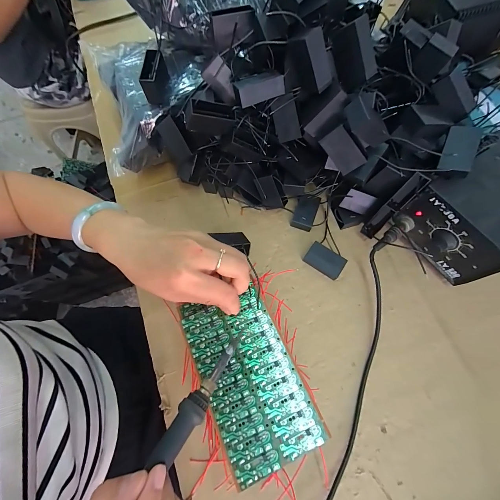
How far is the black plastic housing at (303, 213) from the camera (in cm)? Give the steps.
Edges: (310, 196), (299, 229)
Actual size ≈ 4.9 cm
Size in pixels = √((310 - 299)² + (229 - 196)²) = 35 px
Focal length ≈ 250 px
Depth = focal length · actual size / size in pixels = 250 · 4.9 / 35 = 35.0 cm
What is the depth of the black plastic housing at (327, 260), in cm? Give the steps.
Edges: (307, 250), (341, 271)
Actual size ≈ 5.2 cm
Size in pixels = √((341 - 307)² + (271 - 250)²) = 40 px
Depth = focal length · actual size / size in pixels = 250 · 5.2 / 40 = 32.5 cm
